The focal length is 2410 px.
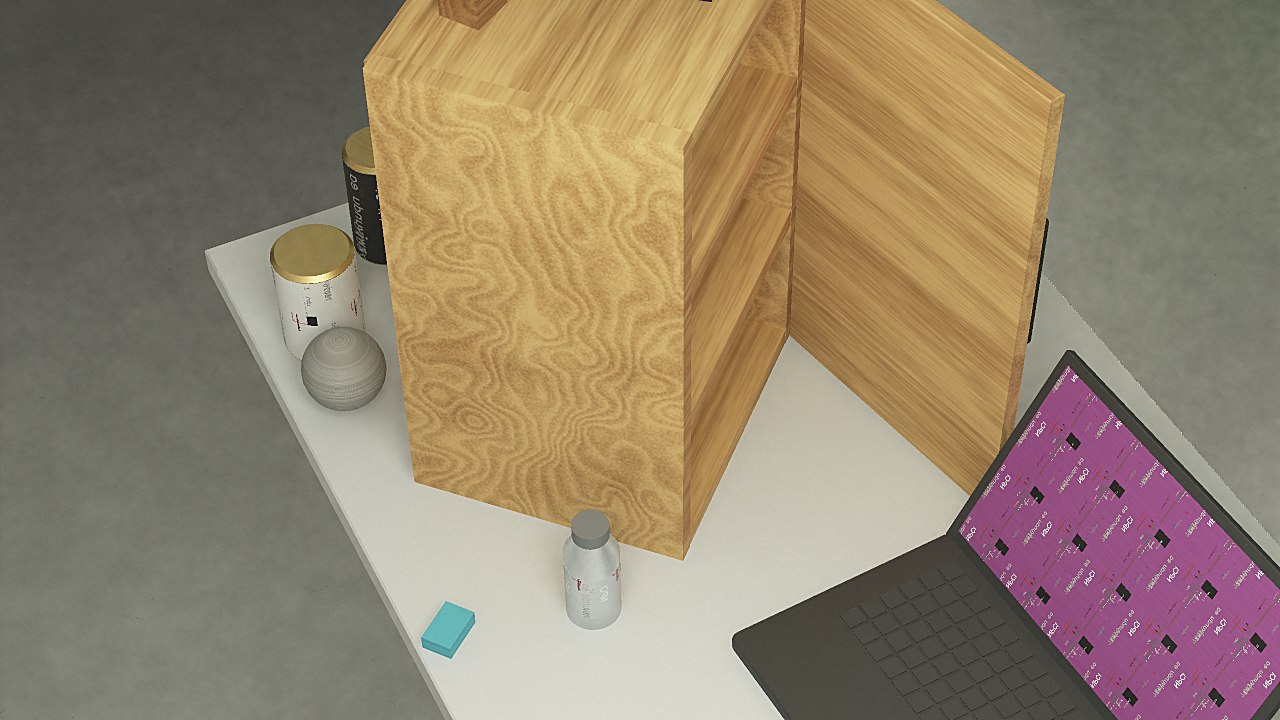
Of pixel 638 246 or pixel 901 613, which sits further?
pixel 901 613

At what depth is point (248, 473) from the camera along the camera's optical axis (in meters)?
2.909

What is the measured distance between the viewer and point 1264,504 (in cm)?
285.7

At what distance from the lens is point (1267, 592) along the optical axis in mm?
1760

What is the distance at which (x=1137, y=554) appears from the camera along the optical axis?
1.850 metres

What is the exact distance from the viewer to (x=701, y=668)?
192.2cm

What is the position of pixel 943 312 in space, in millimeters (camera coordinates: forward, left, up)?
(1936, -244, 38)

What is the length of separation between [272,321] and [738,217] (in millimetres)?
453

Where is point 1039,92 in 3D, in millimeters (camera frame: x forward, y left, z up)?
(1698, -282, 189)

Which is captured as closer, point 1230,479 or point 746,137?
point 746,137

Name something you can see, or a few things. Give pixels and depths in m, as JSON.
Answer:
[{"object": "can", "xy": [315, 284], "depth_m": 2.076}, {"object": "block", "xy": [448, 629], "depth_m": 1.935}]

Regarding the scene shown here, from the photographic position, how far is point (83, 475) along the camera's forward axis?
2.910 meters

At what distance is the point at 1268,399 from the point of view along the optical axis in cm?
297.1

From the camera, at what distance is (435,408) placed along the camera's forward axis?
1975 millimetres

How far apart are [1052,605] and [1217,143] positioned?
1537 millimetres

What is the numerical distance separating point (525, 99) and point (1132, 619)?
0.617 meters

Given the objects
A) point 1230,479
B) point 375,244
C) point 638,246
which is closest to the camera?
point 638,246

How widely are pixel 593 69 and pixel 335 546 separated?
4.045 ft
